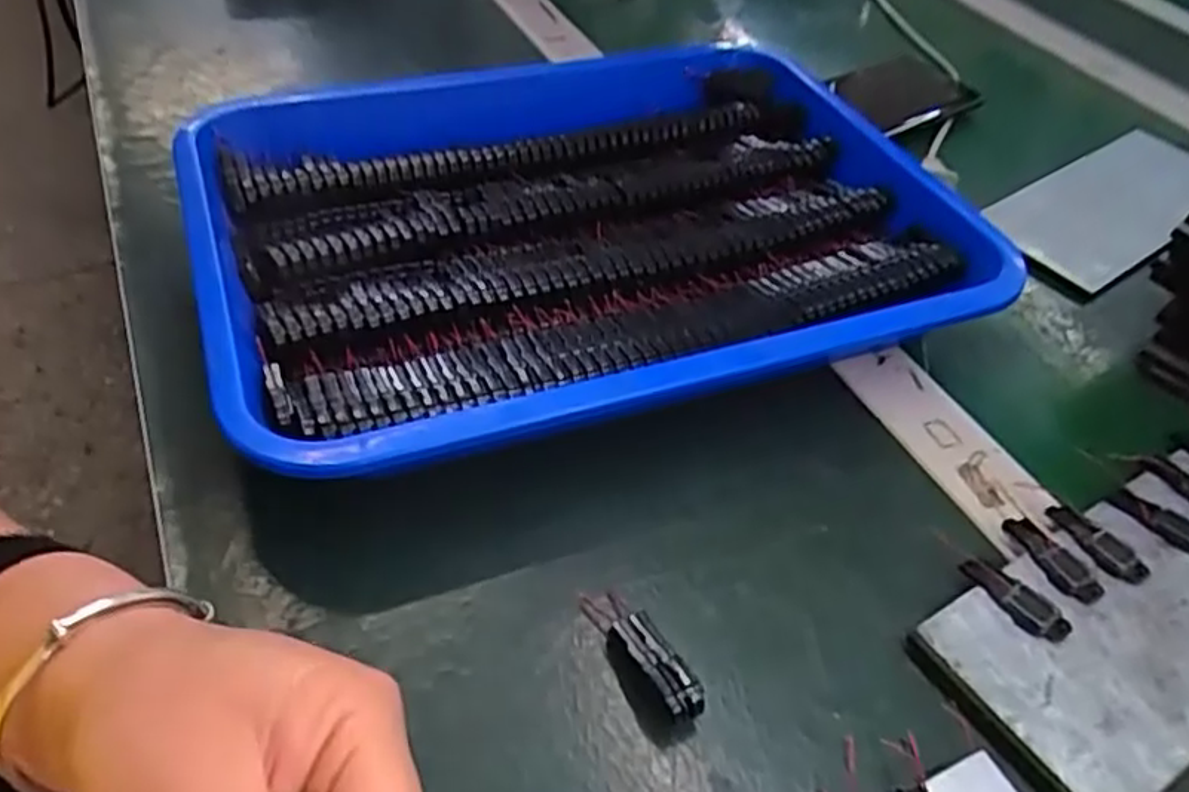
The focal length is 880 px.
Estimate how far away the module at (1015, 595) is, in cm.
32.2
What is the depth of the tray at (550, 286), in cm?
44.0
